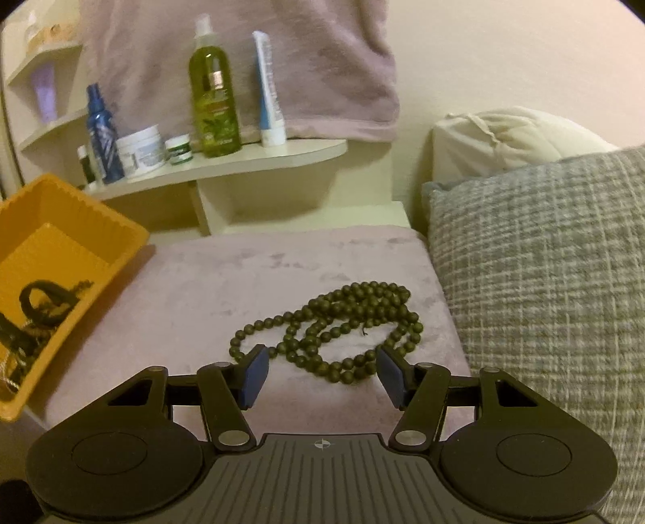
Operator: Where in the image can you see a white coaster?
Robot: I can't see the white coaster here.
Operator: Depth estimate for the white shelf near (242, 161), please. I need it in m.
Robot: 0.293 m
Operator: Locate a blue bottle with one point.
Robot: (102, 136)
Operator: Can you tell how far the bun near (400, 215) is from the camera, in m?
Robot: I can't see the bun here.
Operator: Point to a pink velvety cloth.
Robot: (242, 274)
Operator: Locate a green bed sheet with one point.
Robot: I'd need a view that shows the green bed sheet, and this one doesn't.
